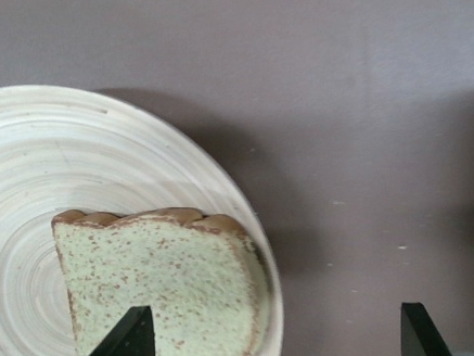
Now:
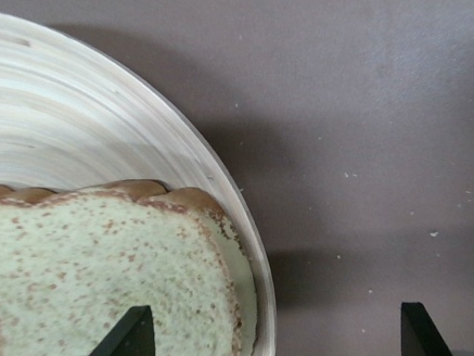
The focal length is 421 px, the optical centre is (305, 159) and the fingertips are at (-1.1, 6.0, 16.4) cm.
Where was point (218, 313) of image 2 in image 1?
[242, 305]
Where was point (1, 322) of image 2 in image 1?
[77, 313]
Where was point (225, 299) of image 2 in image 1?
[247, 295]
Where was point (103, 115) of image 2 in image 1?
[157, 161]
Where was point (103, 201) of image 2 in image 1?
[158, 224]
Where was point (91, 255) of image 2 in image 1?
[147, 264]
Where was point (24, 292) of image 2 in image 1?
[95, 290]
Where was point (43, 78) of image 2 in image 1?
[114, 135]
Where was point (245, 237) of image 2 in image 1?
[261, 250]
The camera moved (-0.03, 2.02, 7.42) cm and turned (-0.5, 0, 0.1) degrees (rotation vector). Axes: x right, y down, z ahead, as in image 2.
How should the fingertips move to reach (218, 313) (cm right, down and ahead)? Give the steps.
Same point in image 1: (242, 305)
Lens distortion: small
With the camera's turn undone = (242, 305) rotated by (0.5, 0, -0.1) degrees = (242, 301)
Parallax in x = 242 - 218 = 24 px
Pixels from centre = 242 - 305 = -63 px
Depth = (focal length * move right - pixels from centre * move ahead) / parallax = (421 * (-0.03) - (-63) * 7.42) / 24 = (-12.63 - (-467.46)) / 24 = 454.83 / 24 = 19.0 cm
Right of the camera = (x - centre x) * depth / focal length = (218 - 305) * 19.0 / 421 = -3.9 cm
Down from the camera = (y - centre y) * depth / focal length = (313 - 159) * 19.0 / 421 = 7.0 cm
Offset = (right, down, depth) - fingertips = (-3.9, 7.0, 19.0) - (-1.1, 6.0, 16.4) = (-2.8, 1.0, 2.6) cm
Is that point where the fingertips would close? no
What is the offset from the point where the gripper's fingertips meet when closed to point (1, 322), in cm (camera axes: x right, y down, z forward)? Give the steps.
Same point in image 1: (77, 313)
Lens distortion: small
With the camera's turn undone = (77, 313) rotated by (0.5, 0, -0.1) degrees = (78, 309)
Parallax in x = 78 - 1 = 77 px
Pixels from centre = 78 - 305 = -227 px
Depth = (focal length * move right - pixels from centre * move ahead) / parallax = (421 * (-0.03) - (-227) * 7.42) / 77 = (-12.63 - (-1684.34)) / 77 = 1671.71 / 77 = 21.7 cm
Right of the camera: about -15.8 cm
Down from the camera: about 8.5 cm
Offset = (right, down, depth) - fingertips = (-15.8, 8.5, 21.7) - (-1.1, 6.0, 16.4) = (-14.7, 2.5, 5.3) cm
Is that point where the fingertips would close? no
